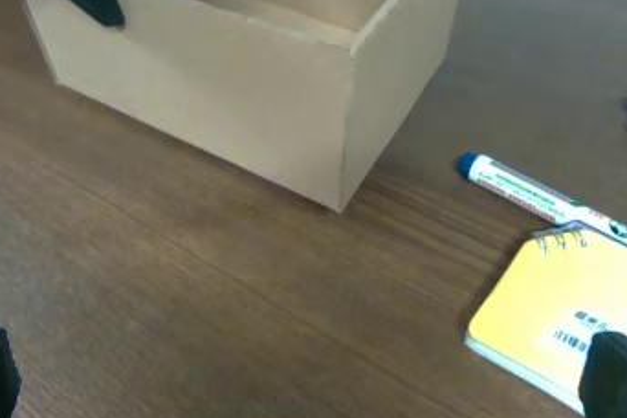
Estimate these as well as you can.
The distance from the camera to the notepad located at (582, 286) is 25.8 cm.
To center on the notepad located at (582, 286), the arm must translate right.
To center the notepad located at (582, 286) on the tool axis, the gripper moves 12.2 cm right and 9.5 cm down.
